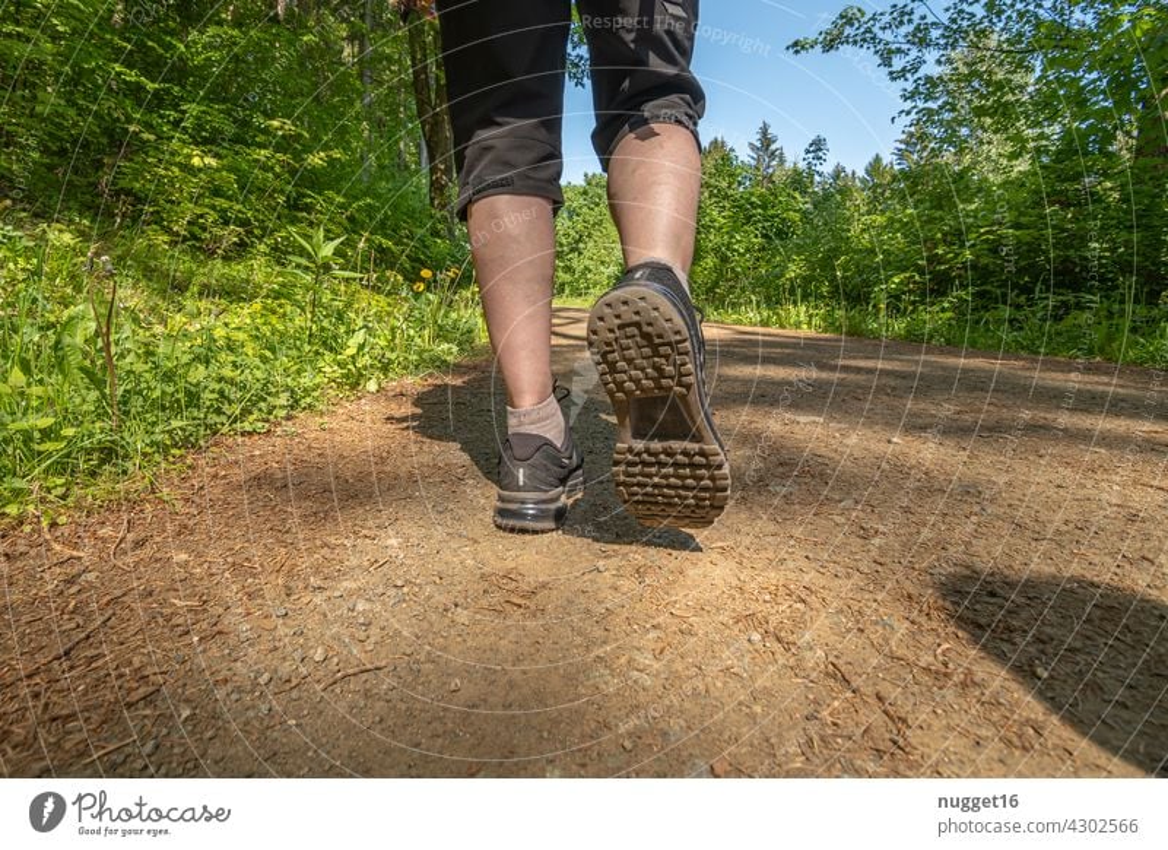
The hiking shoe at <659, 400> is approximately 3.7 inches in width.
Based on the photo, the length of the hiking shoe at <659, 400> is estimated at 10.6 inches.
